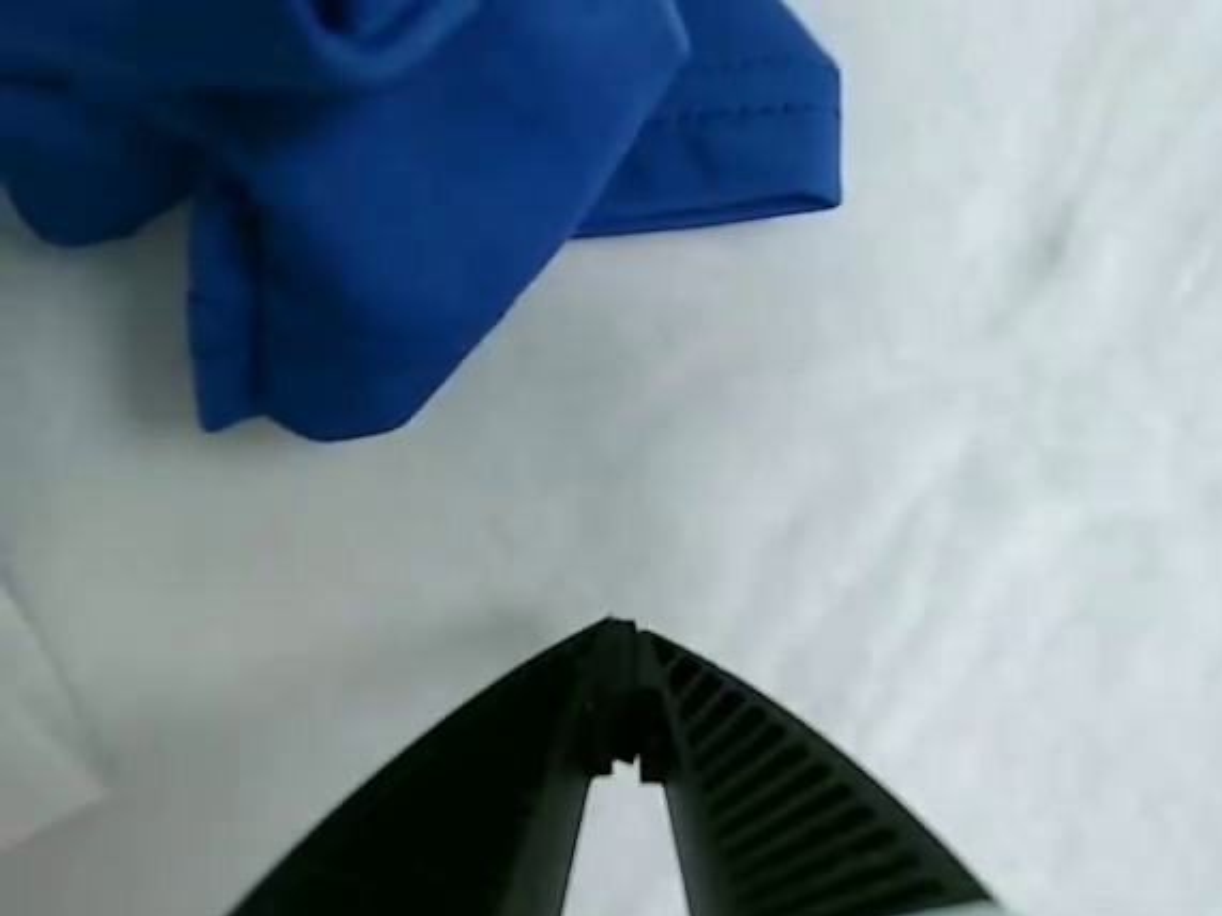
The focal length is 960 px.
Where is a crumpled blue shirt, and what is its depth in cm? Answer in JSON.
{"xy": [409, 150], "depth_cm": 9.2}
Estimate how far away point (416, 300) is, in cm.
10.2
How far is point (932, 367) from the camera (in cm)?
13.4
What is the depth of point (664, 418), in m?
0.135
